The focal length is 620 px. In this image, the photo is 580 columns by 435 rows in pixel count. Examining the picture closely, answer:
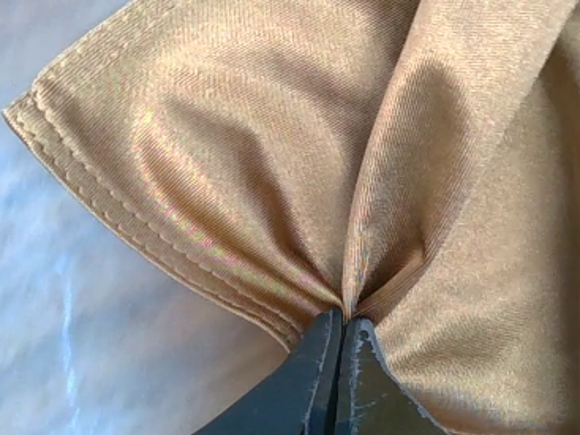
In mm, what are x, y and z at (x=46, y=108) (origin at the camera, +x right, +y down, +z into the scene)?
(-50, -22, 135)

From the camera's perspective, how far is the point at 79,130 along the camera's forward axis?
136 millimetres

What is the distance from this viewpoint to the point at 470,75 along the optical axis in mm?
127

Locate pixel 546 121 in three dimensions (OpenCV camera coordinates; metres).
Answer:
(0.062, -0.024, 0.144)

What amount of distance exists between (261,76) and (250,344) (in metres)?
0.06

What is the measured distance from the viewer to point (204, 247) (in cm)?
13.9

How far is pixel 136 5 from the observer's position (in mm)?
135

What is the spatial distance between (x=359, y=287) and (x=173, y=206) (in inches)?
1.74

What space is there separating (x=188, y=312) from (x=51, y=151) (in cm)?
4.6

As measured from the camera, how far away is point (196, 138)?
5.40 inches

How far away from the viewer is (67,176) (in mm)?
138

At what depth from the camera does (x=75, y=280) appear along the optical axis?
146 mm

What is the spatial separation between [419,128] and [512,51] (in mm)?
26

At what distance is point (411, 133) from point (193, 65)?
0.05 metres

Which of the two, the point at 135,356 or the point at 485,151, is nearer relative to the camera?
the point at 485,151

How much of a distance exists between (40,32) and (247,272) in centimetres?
6.6

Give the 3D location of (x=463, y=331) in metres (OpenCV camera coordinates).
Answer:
(0.043, 0.028, 0.148)

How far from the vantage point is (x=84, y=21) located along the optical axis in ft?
0.45

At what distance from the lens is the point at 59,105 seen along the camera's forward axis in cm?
13.5
